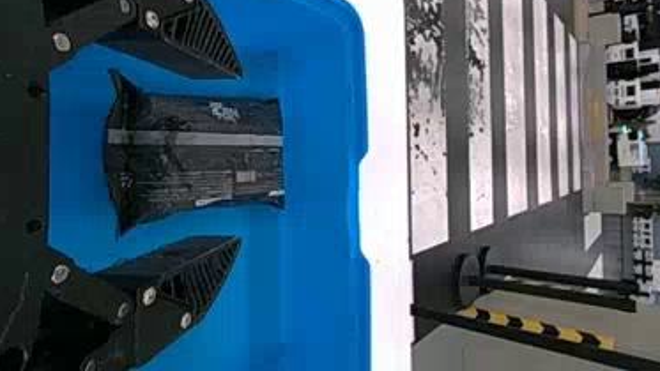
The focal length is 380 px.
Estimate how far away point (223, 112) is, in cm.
26.1
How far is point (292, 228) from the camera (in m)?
0.32
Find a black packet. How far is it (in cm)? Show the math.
Position in the image: (160, 177)
Opposite edges: (103, 153), (282, 148)
Apparent span = sqrt((282 - 103)**2 + (153 - 148)**2) = 179 px
Real span ~ 11.3 cm
Depth = focal length * real span / apparent span = 380 * 11.3 / 179 = 24.0 cm
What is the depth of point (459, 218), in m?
2.37
